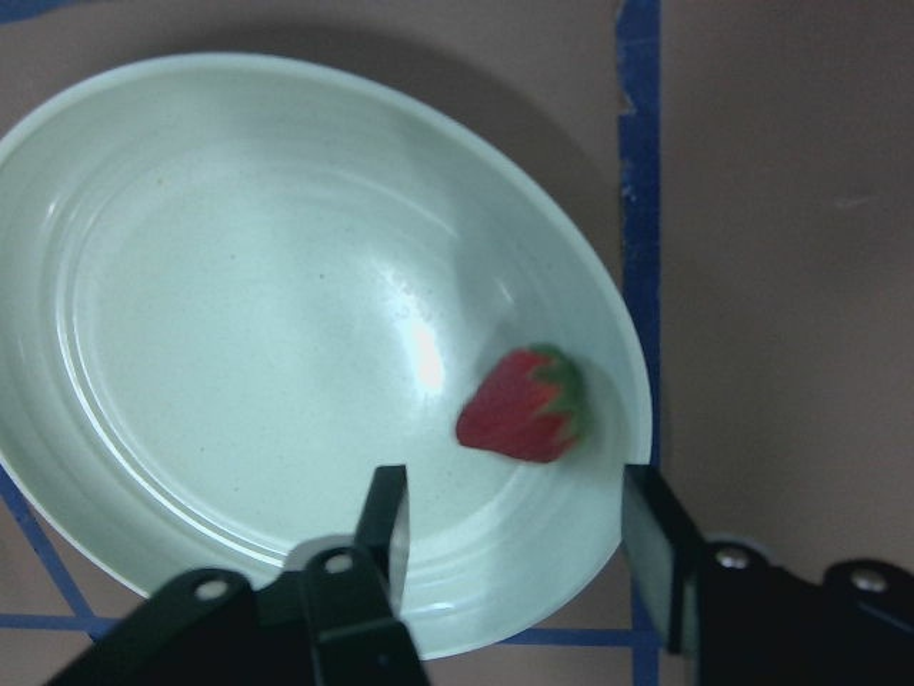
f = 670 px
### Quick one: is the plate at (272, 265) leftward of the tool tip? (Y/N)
Y

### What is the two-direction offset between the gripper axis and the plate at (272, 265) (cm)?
Move 6.6 cm to the left and 5.3 cm up.

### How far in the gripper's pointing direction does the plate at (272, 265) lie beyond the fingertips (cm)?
Around 3.4 cm to go.

